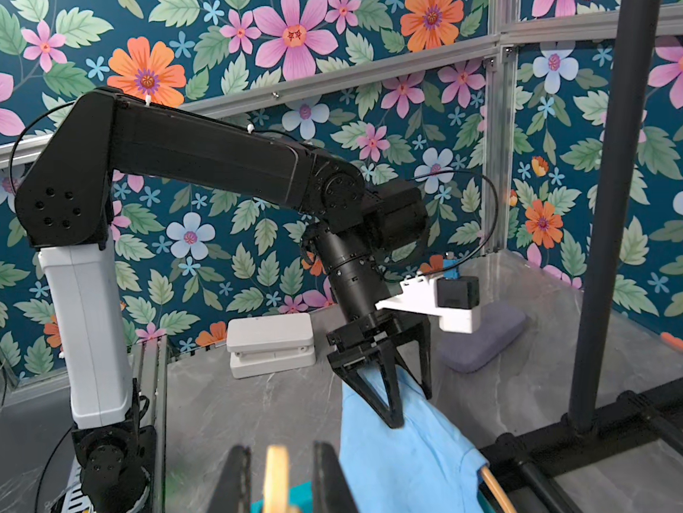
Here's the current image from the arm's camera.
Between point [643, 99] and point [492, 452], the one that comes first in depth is point [643, 99].
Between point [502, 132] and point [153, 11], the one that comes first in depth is point [153, 11].
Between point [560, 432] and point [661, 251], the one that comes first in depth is point [560, 432].
